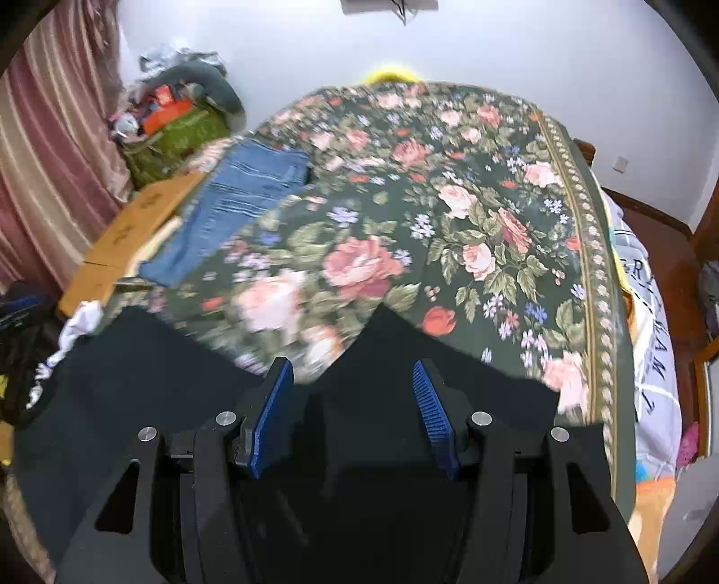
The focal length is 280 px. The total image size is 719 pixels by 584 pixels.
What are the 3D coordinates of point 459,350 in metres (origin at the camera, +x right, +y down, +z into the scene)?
(0.090, 0.044, 0.215)

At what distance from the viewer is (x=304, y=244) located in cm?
23.9

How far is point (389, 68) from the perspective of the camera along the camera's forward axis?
0.95m

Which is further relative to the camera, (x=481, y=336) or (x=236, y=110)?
(x=236, y=110)

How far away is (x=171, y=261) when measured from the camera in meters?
0.39

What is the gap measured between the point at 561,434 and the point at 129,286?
0.52 meters

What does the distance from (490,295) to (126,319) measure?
32.4 cm

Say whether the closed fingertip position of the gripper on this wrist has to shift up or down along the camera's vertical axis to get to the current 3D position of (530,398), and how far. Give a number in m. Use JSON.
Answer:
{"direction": "down", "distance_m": 0.045}

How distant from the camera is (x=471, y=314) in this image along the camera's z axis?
22.6 cm

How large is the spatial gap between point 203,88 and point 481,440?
1.72m

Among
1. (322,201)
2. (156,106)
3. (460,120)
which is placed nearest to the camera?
(322,201)

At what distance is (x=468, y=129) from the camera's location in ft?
1.21

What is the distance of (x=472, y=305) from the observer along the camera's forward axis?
0.23 meters

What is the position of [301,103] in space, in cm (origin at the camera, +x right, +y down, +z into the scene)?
(-12.3, -48.0, 55.5)

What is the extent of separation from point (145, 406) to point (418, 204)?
0.28 m

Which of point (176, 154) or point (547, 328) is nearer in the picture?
point (547, 328)

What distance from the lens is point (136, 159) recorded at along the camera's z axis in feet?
3.75

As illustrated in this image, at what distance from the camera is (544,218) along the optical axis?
0.27 metres

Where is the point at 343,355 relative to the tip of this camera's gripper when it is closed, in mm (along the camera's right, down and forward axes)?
(-7, 7, 78)

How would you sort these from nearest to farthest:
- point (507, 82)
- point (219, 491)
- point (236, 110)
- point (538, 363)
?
1. point (219, 491)
2. point (538, 363)
3. point (507, 82)
4. point (236, 110)

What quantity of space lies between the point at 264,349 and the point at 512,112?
1.708 ft

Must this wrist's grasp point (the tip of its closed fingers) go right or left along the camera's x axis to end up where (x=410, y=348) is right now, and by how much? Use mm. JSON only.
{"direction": "right", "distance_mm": 45}

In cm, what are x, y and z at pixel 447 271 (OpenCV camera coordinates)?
(8.5, -2.3, 23.5)

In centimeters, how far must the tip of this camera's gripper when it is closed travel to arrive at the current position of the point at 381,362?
7.5

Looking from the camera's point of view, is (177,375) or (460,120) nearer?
(177,375)

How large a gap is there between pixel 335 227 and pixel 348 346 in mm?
107

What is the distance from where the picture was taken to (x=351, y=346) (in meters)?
0.21
